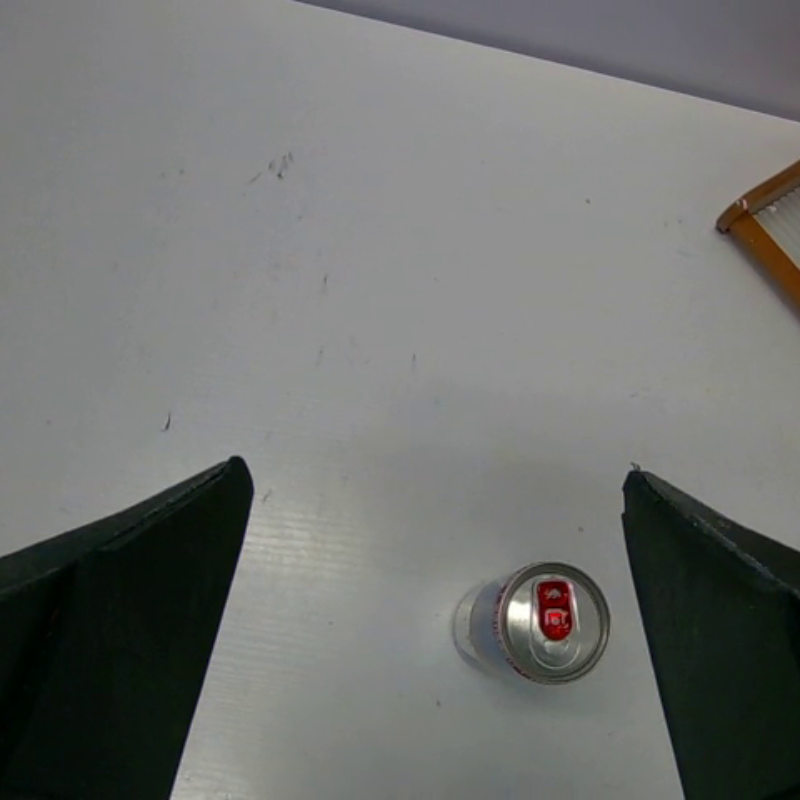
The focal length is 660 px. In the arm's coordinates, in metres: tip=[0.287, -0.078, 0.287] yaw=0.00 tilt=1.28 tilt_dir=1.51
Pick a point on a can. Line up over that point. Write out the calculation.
Can: pixel (535, 624)
Where the gripper would land: (361, 600)
Offset right in the picture ≈ 0.068 m
Offset up in the picture ≈ -0.020 m
Picture right, in the arm's axes = (cos(yaw), sin(yaw)) = (cos(0.00), sin(0.00)) = (1.000, 0.000)
Picture up, in the arm's axes = (-sin(yaw), cos(yaw)) = (0.000, 1.000)
Move = offset right * picture right + offset up * picture up = 0.068 * (1.000, 0.000) + (-0.020) * (0.000, 1.000) = (0.068, -0.020) m
Target = tip + move = (0.287, -0.078) + (0.068, -0.020) = (0.355, -0.098) m
Length of the move = sqrt(0.068^2 + (-0.020)^2) = 0.071 m
Lined up to begin with (within 0.02 m)? 0.071 >= 0.02, so no
